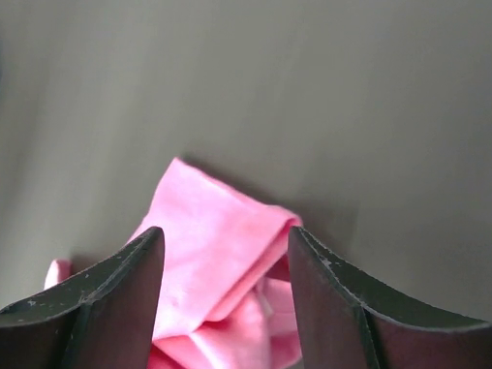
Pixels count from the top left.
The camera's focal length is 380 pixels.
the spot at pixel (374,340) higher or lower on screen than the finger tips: Lower.
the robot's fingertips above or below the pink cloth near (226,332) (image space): Above.
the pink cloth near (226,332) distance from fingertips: 5.2cm.
